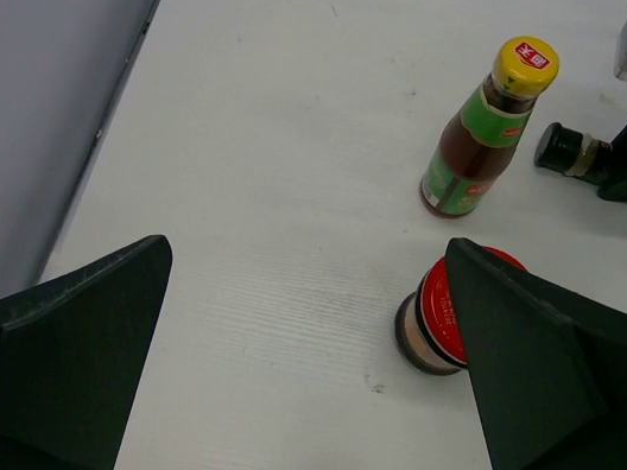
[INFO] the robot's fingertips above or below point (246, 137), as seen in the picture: below
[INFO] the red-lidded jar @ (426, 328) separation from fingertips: 0.130 metres
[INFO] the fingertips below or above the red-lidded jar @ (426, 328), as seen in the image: above
